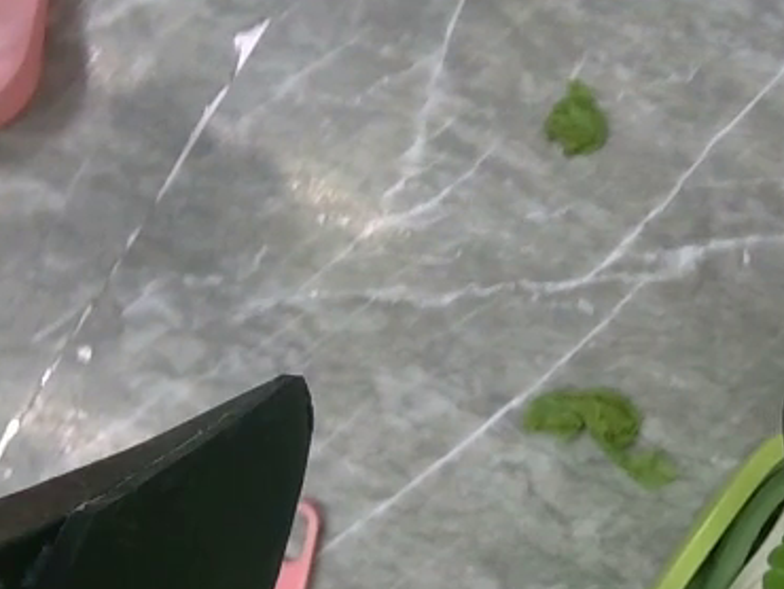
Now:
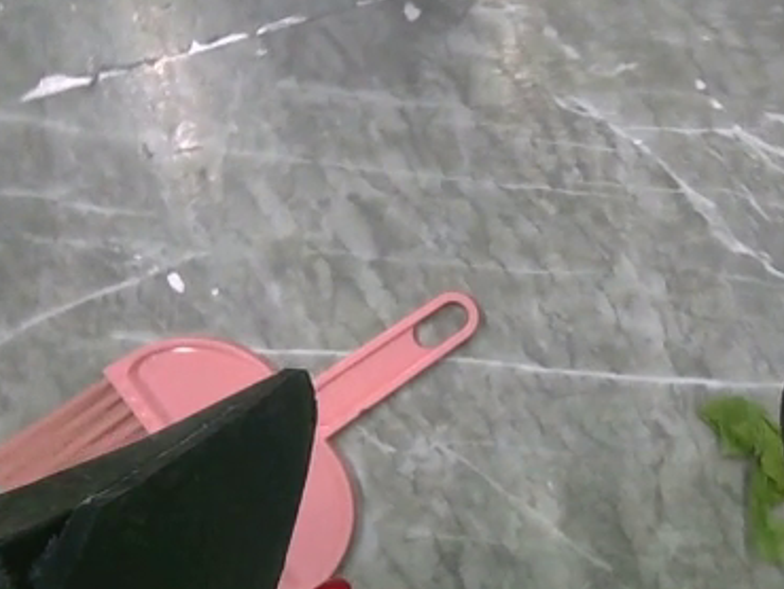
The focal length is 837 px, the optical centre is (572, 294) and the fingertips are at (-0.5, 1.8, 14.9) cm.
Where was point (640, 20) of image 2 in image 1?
[241, 215]
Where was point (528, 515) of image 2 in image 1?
out of view
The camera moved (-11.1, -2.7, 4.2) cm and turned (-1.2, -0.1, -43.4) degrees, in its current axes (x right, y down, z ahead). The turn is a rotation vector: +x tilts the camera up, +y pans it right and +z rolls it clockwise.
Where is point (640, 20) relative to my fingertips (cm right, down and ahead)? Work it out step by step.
Match in image 1: (241, 215)
Lens distortion: small
With the camera's turn undone = (241, 215) rotated by (1.2, 0.1, 43.4) degrees = (393, -8)
Parallax in x = 393 - 640 = -247 px
Pixels from centre = 393 - 572 = -179 px
Depth = (focal length · move right - pixels from centre · move ahead) / parallax = (837 · (-11.1) - (-179) · 4.2) / (-247) = (-9290.7 - (-751.8)) / (-247) = -8538.9 / (-247) = 34.6 cm
Right of the camera = (x - centre x) · depth / focal length = (640 - 572) · 34.6 / 837 = 2.8 cm
Down from the camera = (y - centre y) · depth / focal length = (20 - 294) · 34.6 / 837 = -11.3 cm
From the fingertips = (right, down, depth) - fingertips = (2.8, -11.3, 34.6) - (-0.5, 1.8, 14.9) = (3.3, -13.1, 19.7) cm
Between the fingers? no
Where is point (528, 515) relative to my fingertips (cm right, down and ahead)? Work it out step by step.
Match in image 1: out of view, so can't triangulate
Depth ≈ 35.2 cm
Right of the camera = (x - centre x) · depth / focal length = (528 - 572) · 35.2 / 837 = -1.9 cm
Down from the camera = (y - centre y) · depth / focal length = (515 - 294) · 35.2 / 837 = 9.3 cm
From the fingertips = (right, down, depth) - fingertips = (-1.9, 9.3, 35.2) - (-0.5, 1.8, 14.9) = (-1.4, 7.5, 20.3) cm
Between the fingers? no
